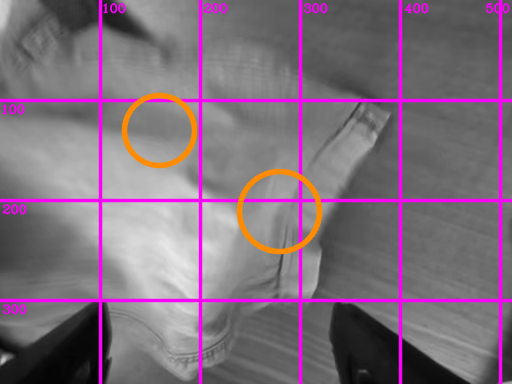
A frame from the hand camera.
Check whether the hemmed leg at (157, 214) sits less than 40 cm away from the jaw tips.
yep

